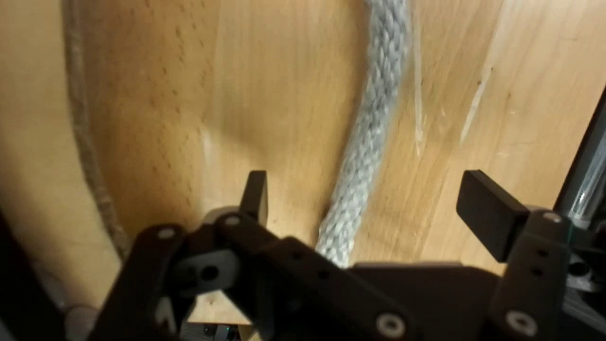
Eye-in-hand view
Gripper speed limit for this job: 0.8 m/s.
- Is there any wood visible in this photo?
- Yes, there is a light wooden surface.
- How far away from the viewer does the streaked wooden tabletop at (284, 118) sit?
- About 6.5 inches
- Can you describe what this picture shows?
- A close-up view from a robot's gripper shows its black fingers over a light wooden surface with a grey braided rope lying on it.
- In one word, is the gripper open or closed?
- Open
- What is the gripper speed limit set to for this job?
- 0.8 m/s
